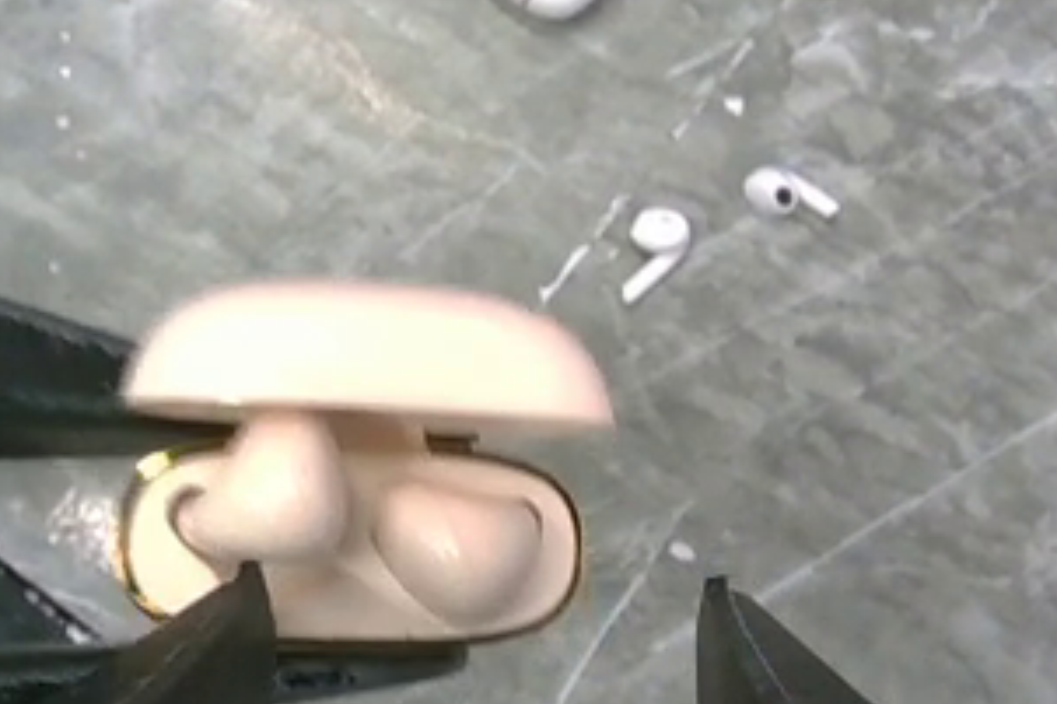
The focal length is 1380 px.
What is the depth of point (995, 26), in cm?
44.4
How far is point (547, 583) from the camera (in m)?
0.160
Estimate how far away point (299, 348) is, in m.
0.139
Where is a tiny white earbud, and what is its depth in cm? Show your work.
Location: (278, 502)
Opposite edges: (262, 415), (262, 562)
Apparent size = 562 − 415 = 147 px
Actual size ≈ 1.6 cm
Distance from the camera = focal length × actual size ÷ apparent size = 1380 × 1.6 ÷ 147 = 15.0 cm
